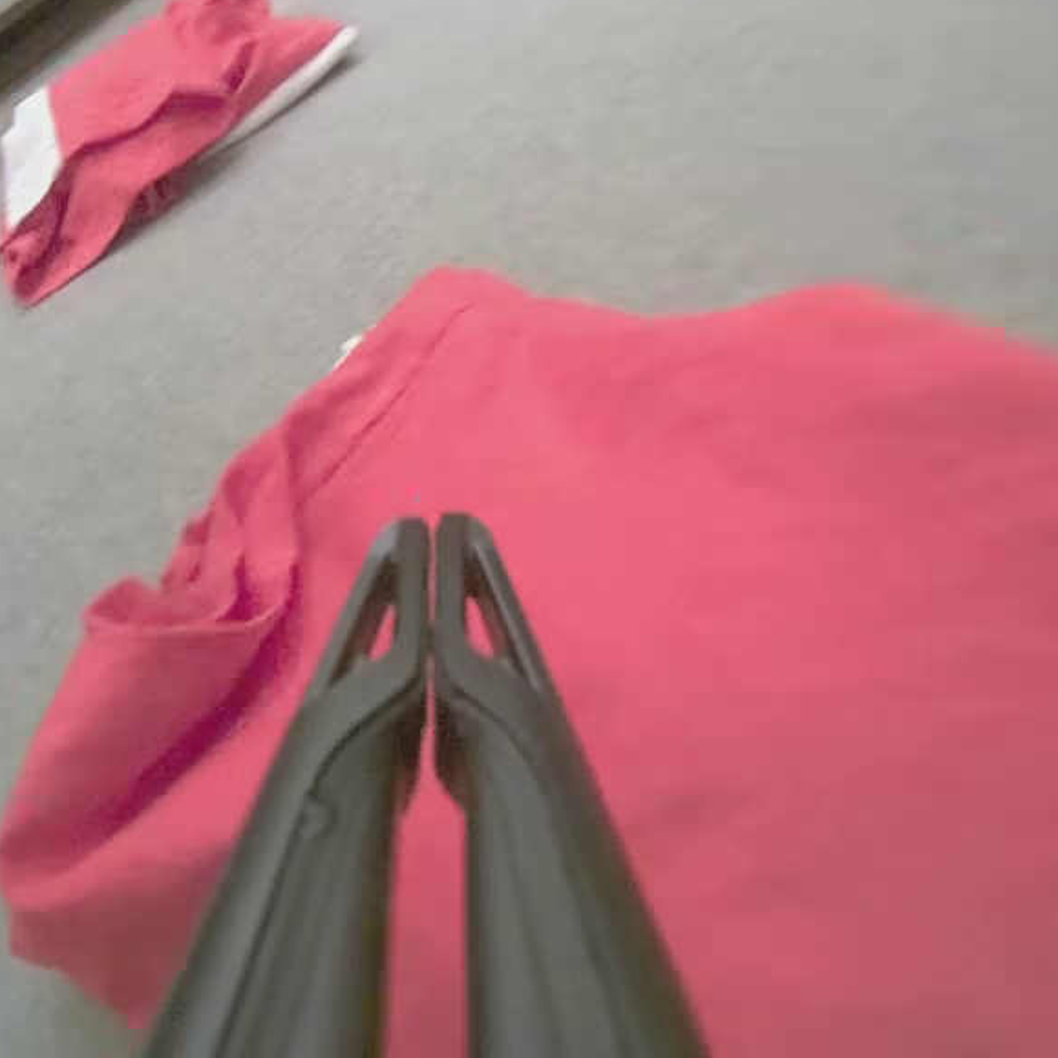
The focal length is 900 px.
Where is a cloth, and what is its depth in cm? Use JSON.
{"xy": [189, 83], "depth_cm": 36.3}
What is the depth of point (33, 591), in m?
0.260
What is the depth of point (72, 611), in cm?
24.7
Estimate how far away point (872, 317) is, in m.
0.137
